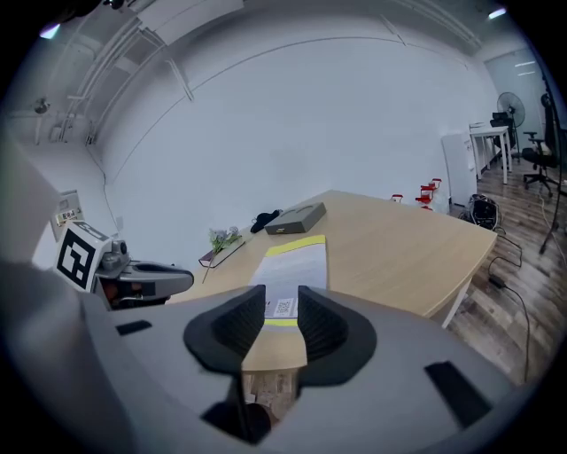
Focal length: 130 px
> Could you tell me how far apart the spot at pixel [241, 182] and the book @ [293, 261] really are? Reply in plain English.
It comes to 904 mm.
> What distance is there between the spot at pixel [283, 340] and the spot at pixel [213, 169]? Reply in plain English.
They're about 1192 mm apart.
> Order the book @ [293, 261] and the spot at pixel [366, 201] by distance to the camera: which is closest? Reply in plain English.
That's the book @ [293, 261].
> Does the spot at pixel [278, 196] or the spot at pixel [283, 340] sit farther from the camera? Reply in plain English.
I think the spot at pixel [278, 196].
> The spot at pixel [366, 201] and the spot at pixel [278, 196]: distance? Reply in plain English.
Roughly 697 mm.
